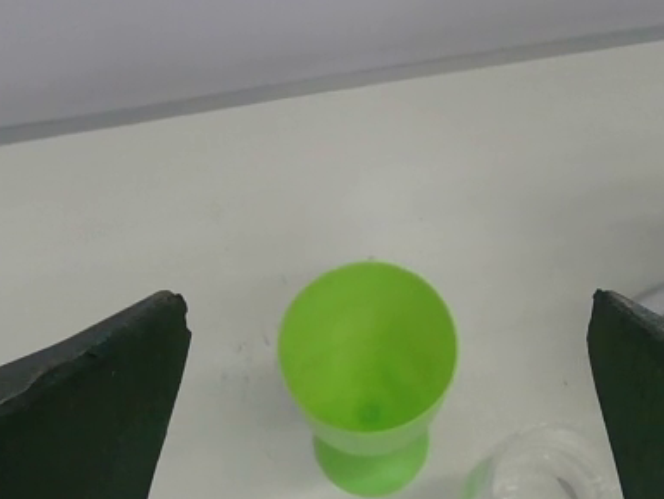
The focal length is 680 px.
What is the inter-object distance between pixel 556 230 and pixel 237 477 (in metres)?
0.299

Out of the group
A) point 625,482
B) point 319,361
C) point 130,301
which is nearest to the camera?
point 625,482

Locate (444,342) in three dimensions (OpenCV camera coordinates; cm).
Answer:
(5.4, 4.4, 32.2)

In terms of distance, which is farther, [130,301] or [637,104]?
[637,104]

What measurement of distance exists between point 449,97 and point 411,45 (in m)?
0.066

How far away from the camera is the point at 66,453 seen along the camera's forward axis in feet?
0.325

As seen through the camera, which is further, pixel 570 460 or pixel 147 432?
pixel 570 460

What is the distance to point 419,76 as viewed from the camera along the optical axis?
0.618 m

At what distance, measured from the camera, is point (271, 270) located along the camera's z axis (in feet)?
1.713

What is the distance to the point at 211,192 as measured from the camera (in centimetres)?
56.1

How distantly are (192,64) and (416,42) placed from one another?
20.5 centimetres

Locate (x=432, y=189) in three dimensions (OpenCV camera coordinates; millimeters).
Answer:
(83, -50, 552)

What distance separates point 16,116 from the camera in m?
0.615

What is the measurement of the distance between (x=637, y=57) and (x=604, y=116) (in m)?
0.087

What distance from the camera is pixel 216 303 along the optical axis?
51.0 centimetres

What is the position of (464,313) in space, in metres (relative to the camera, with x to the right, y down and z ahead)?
(0.098, 0.047, 0.494)

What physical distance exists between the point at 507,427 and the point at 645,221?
0.209m

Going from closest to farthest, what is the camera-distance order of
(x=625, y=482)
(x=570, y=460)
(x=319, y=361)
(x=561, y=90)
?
1. (x=625, y=482)
2. (x=570, y=460)
3. (x=319, y=361)
4. (x=561, y=90)

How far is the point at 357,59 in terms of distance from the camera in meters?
0.629

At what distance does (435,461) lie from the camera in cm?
44.2

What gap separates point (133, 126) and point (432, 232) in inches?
10.90

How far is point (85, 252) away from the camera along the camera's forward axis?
1.767 feet

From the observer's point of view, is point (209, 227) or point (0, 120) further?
point (0, 120)
